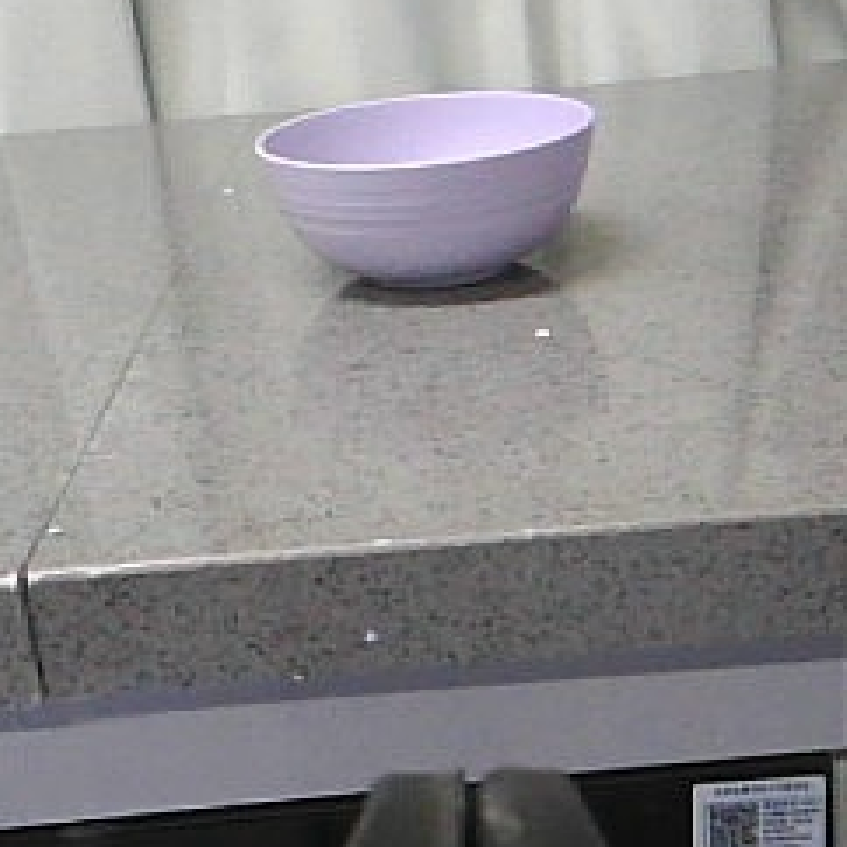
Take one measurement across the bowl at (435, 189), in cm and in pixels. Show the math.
Actual size ≈ 11.4 cm
Edges: (274, 189), (579, 189)
Size in pixels = 579 − 274 = 305 px
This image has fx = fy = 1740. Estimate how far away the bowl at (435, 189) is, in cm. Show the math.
Depth = focal length × actual size / size in pixels = 1740 × 11.4 / 305 = 65.0 cm
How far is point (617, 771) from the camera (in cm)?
51.8
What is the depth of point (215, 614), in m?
0.471
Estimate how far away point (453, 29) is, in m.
1.055
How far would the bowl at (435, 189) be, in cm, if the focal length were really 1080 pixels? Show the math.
Depth = focal length × actual size / size in pixels = 1080 × 11.4 / 305 = 40.4 cm
